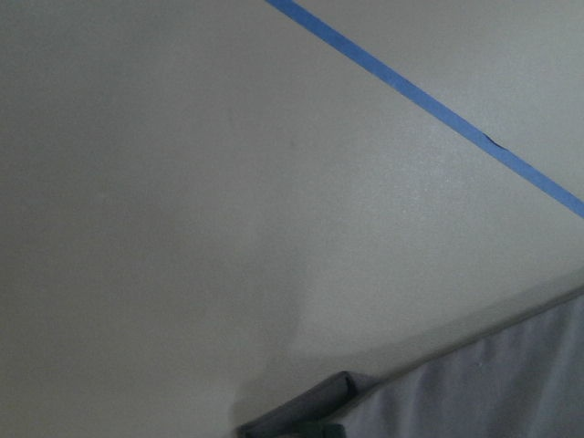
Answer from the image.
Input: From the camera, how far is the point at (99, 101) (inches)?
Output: Roughly 7.7 in
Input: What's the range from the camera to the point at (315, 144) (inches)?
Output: Roughly 8.7 in
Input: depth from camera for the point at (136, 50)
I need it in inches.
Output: Roughly 8.0 in
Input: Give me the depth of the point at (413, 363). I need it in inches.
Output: Roughly 8.4 in
